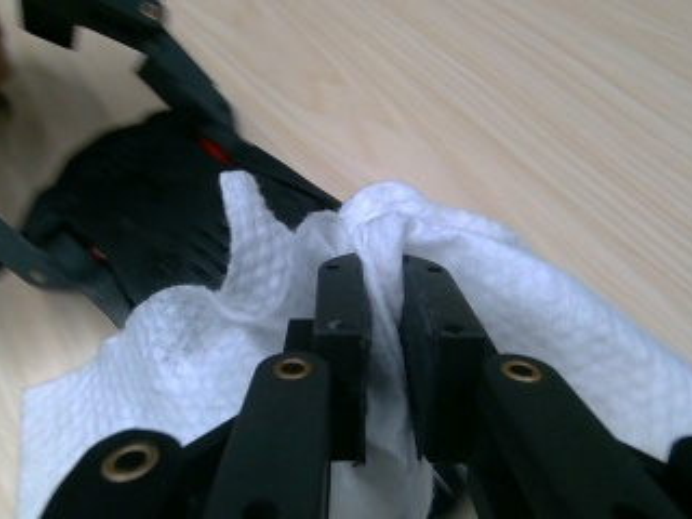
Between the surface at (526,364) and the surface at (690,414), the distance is 62 mm.
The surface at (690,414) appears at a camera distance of 103 mm.
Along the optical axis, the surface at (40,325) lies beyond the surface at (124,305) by 20 mm.
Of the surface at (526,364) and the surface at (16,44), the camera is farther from the surface at (16,44).
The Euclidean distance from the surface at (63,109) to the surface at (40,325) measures 110 mm.
